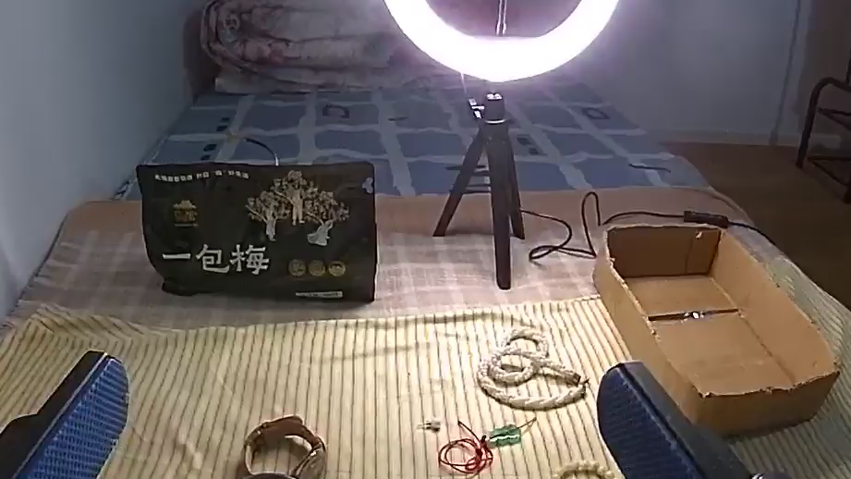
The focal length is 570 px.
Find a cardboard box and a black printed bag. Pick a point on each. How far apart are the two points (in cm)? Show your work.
Cardboard box: at (701, 314), depth ≈ 51.4 cm
Black printed bag: at (224, 227), depth ≈ 55.7 cm
Difference across the image ≈ 50.5 cm
Depth difference = 55.7 - 51.4 = 4.3 cm
Straight-line distance = sqrt(difference across the image^2 + depth difference^2) = sqrt(50.5^2 + 4.3^2) = 50.7 cm
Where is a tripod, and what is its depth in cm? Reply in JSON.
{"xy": [491, 143], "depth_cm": 59.5}
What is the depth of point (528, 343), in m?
0.508
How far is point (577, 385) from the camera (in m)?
0.447
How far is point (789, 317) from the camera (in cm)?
42.7
